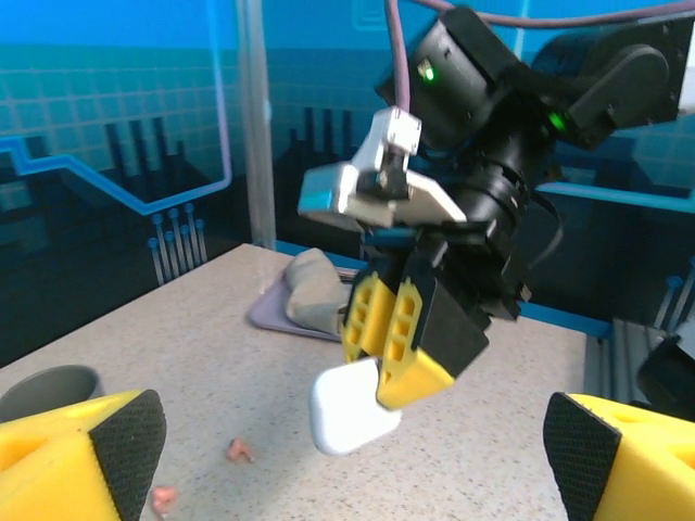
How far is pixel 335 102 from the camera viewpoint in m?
0.810

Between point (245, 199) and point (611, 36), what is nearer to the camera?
point (611, 36)

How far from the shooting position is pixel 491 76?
0.821 feet

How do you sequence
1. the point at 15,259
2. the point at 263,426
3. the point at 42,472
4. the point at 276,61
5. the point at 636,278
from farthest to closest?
the point at 276,61 → the point at 636,278 → the point at 15,259 → the point at 263,426 → the point at 42,472

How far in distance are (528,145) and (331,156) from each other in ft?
2.058

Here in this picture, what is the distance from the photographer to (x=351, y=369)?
8.63 inches

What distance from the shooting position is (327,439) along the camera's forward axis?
0.668 feet

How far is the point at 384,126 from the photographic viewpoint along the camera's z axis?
0.200 m

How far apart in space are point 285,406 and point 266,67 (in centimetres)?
66.4

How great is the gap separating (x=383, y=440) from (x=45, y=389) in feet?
1.142

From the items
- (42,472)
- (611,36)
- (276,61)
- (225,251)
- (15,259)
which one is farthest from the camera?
(225,251)

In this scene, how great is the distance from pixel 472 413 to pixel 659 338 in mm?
360

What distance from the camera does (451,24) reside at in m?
0.239

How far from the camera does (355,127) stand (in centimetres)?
80.9

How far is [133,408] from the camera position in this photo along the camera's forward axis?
0.083 metres

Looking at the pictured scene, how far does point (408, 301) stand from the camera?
224mm

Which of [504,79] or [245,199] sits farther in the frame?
[245,199]

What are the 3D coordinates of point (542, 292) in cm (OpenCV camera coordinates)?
(34.7, 5.8, 74.9)

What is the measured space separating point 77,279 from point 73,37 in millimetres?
347

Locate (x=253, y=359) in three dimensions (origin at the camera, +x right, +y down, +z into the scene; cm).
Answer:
(-13.3, 14.2, 60.0)

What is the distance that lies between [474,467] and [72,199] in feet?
2.124

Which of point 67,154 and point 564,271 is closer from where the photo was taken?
point 67,154

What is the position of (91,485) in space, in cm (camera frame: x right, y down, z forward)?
(-4.3, 3.8, 7.0)
